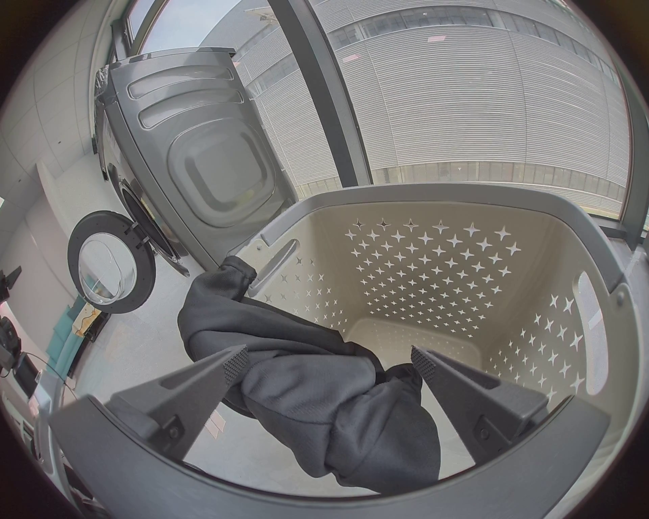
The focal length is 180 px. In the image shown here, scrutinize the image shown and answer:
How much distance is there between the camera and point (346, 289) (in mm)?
380

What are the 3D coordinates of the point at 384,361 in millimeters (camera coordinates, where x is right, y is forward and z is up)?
(141, 364, -240)

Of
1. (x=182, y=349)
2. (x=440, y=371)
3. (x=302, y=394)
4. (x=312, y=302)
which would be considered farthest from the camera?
(x=182, y=349)

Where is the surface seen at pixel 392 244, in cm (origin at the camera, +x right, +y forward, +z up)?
(10.6, 26.5, 2.3)

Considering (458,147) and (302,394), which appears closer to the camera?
(302,394)

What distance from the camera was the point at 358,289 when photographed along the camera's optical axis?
38.6 cm

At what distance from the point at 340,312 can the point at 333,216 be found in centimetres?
22.3

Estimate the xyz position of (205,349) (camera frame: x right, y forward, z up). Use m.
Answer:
(-0.090, 0.107, -0.068)

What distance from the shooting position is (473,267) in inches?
7.99

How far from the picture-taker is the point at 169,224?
0.275 meters

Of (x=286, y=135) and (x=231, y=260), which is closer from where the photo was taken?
(x=231, y=260)

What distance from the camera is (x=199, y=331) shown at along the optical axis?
117 mm

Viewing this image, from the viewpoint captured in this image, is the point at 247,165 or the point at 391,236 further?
the point at 247,165

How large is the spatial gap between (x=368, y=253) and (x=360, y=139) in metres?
0.526

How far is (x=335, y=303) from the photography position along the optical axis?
374 millimetres

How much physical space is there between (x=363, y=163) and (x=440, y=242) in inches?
21.50

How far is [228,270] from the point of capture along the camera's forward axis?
0.180 metres

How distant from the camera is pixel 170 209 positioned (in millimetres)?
273

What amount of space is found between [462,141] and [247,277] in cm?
74.0

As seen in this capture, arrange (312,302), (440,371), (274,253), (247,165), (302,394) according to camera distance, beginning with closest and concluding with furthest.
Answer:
1. (440,371)
2. (302,394)
3. (274,253)
4. (312,302)
5. (247,165)

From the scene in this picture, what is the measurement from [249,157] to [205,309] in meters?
0.441

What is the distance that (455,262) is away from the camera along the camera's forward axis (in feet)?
0.718

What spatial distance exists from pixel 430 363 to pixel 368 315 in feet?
1.267
